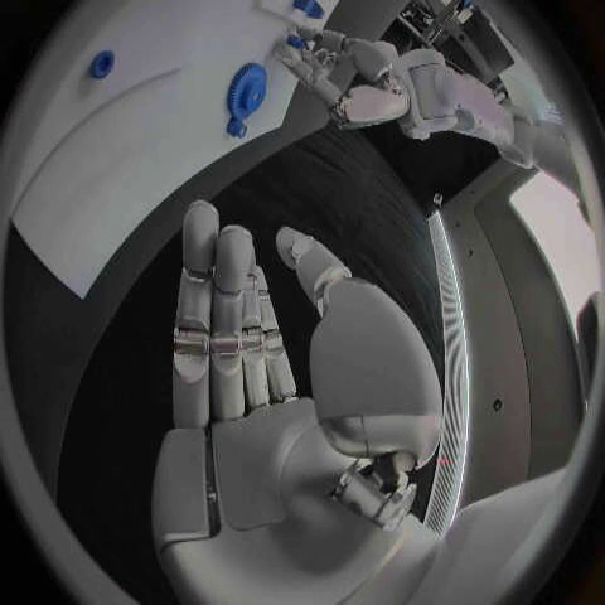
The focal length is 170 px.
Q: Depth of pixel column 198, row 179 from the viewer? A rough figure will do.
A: around 7 inches
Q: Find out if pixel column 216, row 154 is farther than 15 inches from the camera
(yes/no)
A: no
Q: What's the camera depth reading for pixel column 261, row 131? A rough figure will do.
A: around 9 inches
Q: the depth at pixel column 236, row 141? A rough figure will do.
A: around 8 inches
